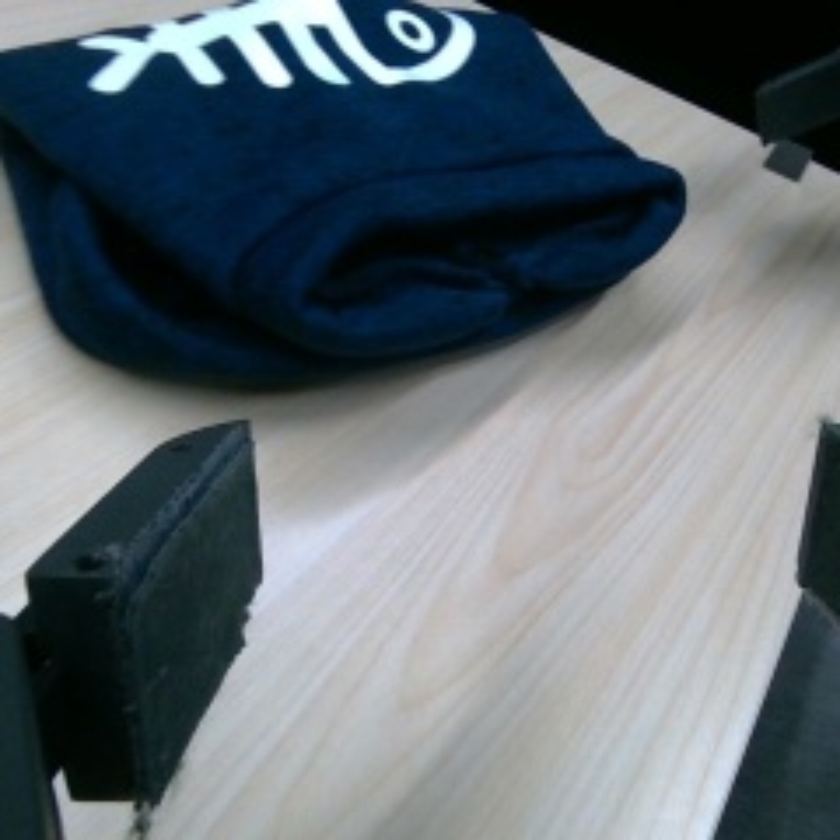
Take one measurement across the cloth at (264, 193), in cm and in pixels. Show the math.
Actual span ≈ 20.0 cm
Endpoints: (29, 241), (599, 126)
Span in pixels = √((599 − 29)² + (241 − 126)²) = 581 px
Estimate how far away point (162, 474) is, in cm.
8.0
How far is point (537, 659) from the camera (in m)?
0.182
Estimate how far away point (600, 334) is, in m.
0.276
